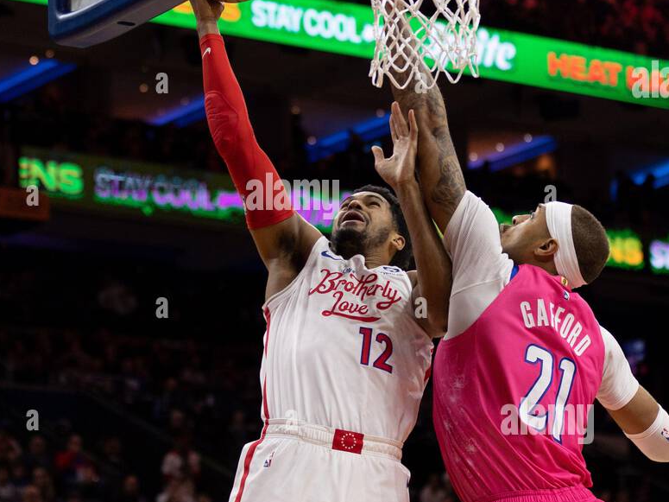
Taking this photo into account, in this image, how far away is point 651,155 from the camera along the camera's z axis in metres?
25.1

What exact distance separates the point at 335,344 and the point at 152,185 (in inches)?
538

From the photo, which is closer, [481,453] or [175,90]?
[481,453]

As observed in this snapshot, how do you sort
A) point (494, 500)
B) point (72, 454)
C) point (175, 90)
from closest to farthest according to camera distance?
point (494, 500) < point (72, 454) < point (175, 90)

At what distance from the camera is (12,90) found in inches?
859

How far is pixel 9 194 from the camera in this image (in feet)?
55.8

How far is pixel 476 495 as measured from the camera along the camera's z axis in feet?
14.7

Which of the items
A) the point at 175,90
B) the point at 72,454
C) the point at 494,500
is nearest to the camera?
the point at 494,500

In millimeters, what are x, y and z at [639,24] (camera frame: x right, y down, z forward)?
(4056, -3012, 20373)

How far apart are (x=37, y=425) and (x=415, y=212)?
1056 cm

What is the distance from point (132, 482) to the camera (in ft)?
43.7

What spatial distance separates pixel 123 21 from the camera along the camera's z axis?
4.52 m

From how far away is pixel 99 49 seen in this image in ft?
64.0

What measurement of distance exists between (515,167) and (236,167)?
19.8 meters

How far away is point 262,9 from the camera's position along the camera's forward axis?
1696 centimetres

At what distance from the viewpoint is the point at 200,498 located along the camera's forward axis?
44.3 ft

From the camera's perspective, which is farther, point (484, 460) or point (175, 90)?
point (175, 90)

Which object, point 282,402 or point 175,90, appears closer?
point 282,402

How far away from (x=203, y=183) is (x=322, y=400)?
13852 millimetres

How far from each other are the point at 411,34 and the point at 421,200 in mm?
521

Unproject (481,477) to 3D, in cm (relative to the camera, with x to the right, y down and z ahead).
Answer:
(43, 66, 444)

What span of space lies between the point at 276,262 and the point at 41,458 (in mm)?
9037

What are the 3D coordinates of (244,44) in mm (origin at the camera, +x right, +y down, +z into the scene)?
(-1129, -2595, 19109)
